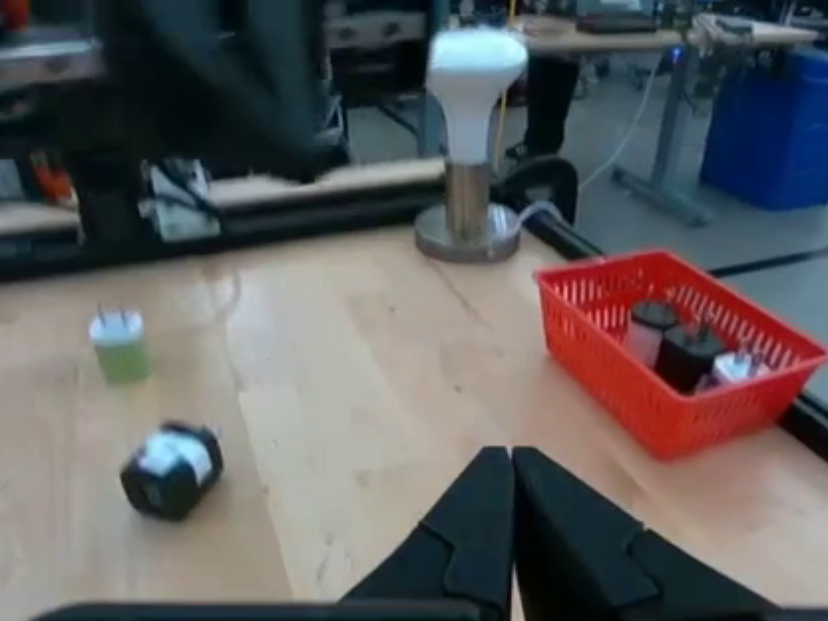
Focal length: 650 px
If the basket at 677,424 were nudged away from the picture's centre line, which way would it travel, right or left?

right

Suppose I mirror this picture across its vertical axis. Would the basket at 677,424 then appear on the right or left?

left

